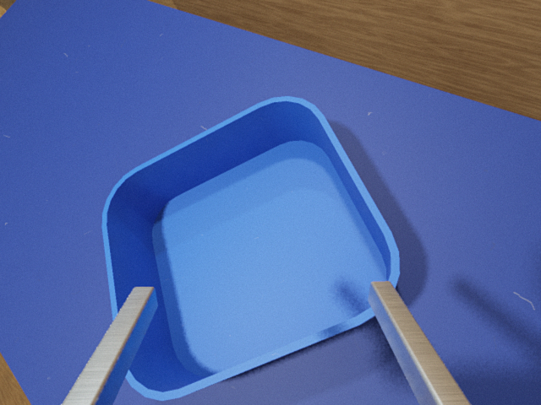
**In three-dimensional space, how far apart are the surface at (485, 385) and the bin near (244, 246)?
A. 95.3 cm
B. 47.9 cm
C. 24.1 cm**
C.

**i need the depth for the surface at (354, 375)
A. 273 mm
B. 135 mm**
A.

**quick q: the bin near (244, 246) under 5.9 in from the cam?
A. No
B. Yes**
A.

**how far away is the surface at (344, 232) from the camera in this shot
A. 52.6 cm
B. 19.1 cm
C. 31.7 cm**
C.

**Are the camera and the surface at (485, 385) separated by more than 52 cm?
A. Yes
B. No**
B.

